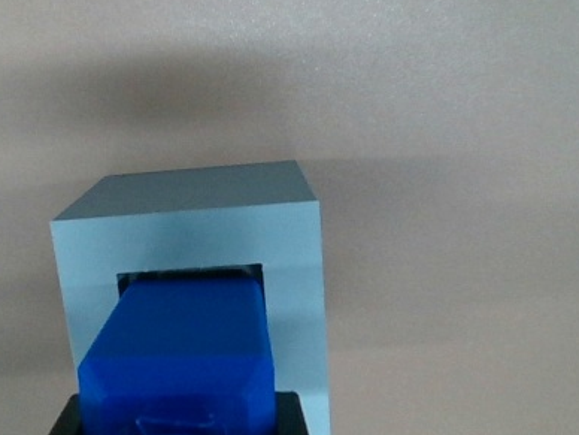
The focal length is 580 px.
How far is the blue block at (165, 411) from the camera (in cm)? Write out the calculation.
Real size ~ 4.4 cm
Edge pixels: (83, 414), (274, 408)
Size in the image = sqrt((274 - 83)**2 + (414 - 408)**2) = 191 px
Depth = focal length * real size / size in the image = 580 * 4.4 / 191 = 13.4 cm
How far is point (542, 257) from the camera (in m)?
0.269
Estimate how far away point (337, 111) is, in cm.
25.6
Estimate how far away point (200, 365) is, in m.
0.138
